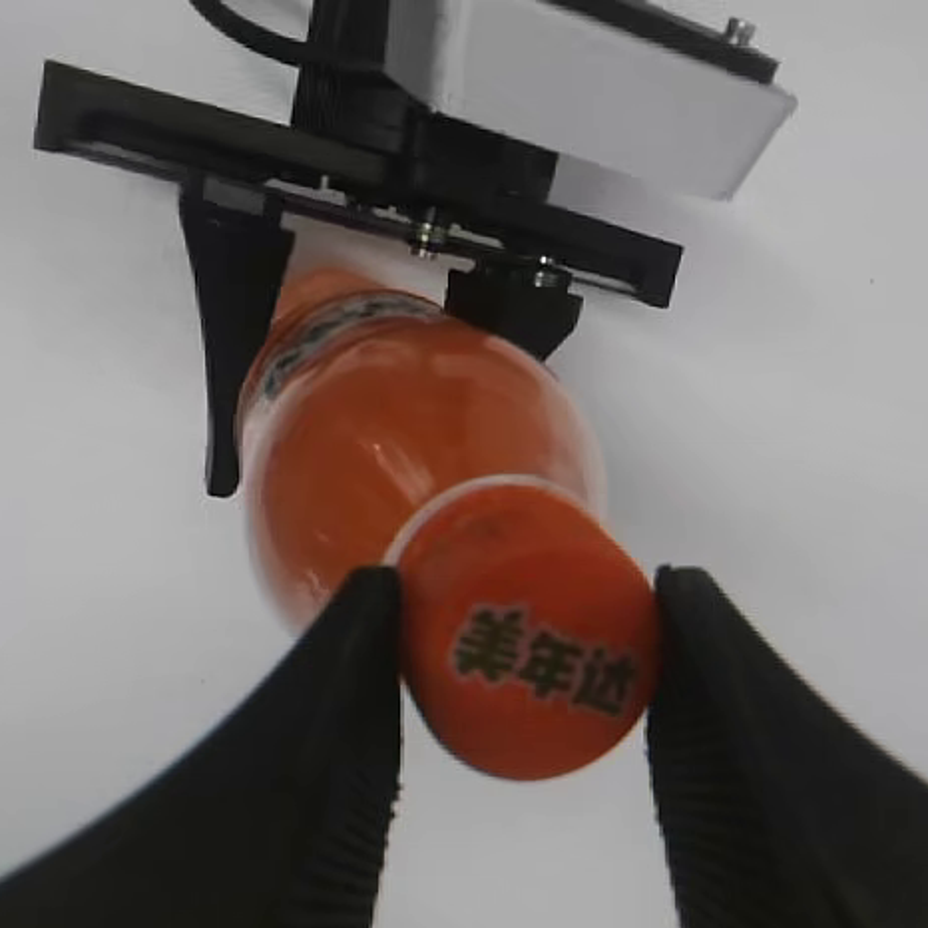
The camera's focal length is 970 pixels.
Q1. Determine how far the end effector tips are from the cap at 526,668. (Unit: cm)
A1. 1.6 centimetres

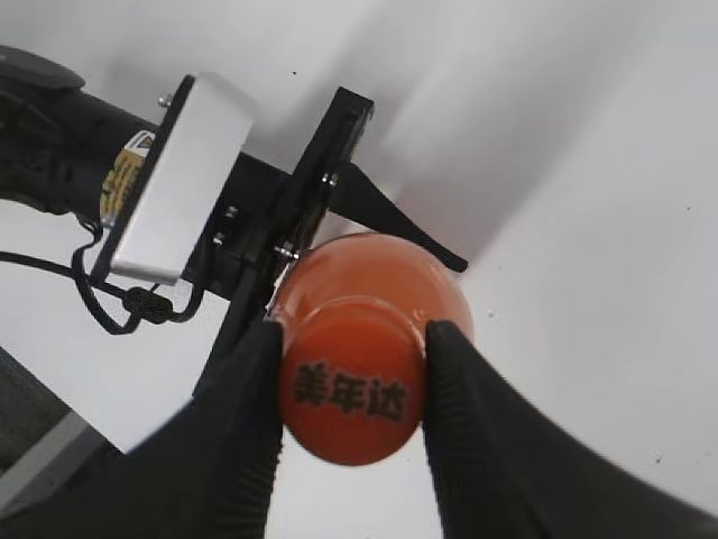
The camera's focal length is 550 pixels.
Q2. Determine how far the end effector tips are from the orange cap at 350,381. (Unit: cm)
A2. 1.9 centimetres

